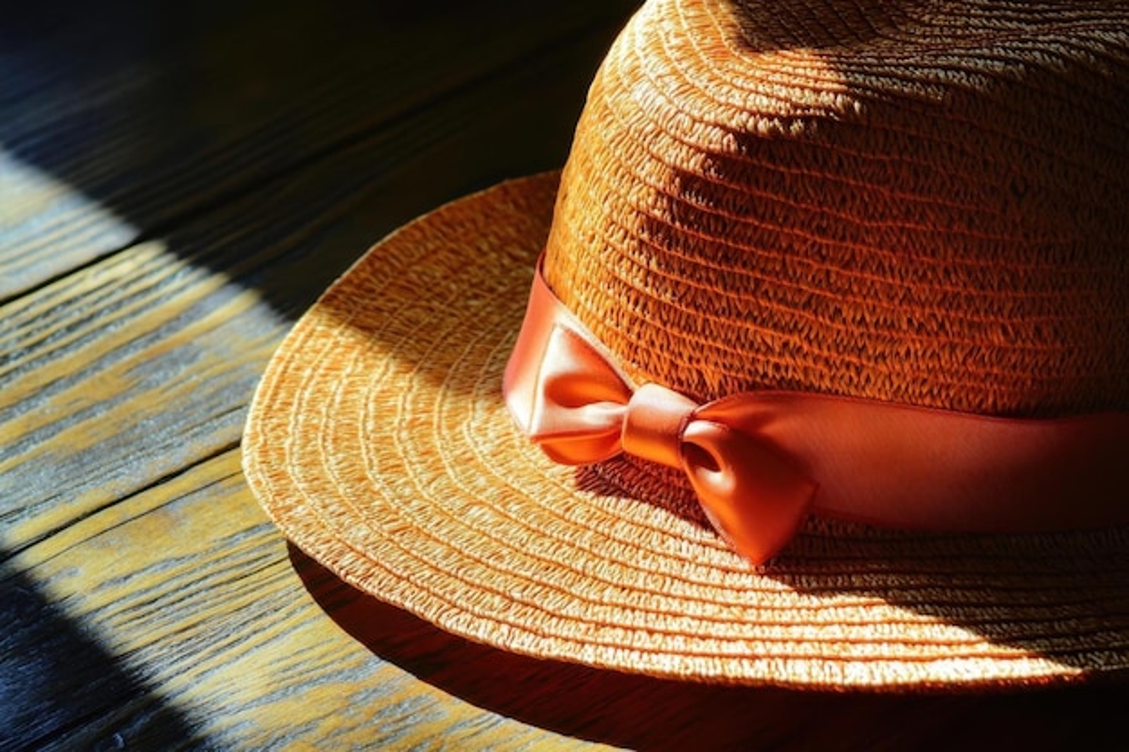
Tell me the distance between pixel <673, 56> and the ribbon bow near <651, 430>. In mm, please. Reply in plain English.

The direct distance between pixel <673, 56> and the ribbon bow near <651, 430> works out to 99 millimeters.

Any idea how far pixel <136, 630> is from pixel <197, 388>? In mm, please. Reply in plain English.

Measured in 3D, the distance from pixel <136, 630> to pixel <197, 388> is 121 millimeters.

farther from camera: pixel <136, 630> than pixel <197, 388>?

No.

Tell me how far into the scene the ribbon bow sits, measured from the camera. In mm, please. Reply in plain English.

The range from the camera to the ribbon bow is 628 millimeters.

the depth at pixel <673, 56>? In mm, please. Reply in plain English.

Pixel <673, 56> has a depth from the camera of 645 millimeters.

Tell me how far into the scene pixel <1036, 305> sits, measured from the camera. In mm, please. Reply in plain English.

Along the camera's viewing axis, pixel <1036, 305> is 601 millimeters out.

